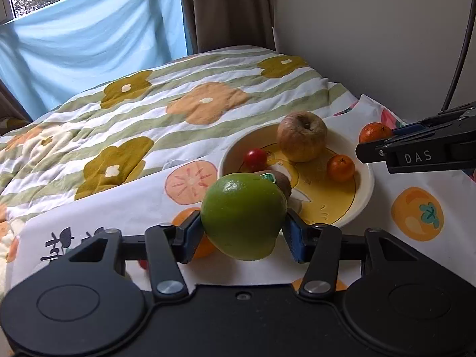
If the camera's far clipping plane were pulled steadily inward, which of the large green fruit seen at [244, 216] or the small tangerine seen at [341, 168] would get clipped first? The small tangerine.
Swinging the camera to the right, is the small tangerine seen at [341, 168] lost from view later or earlier than the middle of the current shot? Later.
After rotating the image 180 degrees, does the small tangerine seen at [341, 168] appear to the left of the large green fruit seen at [244, 216]? Yes.
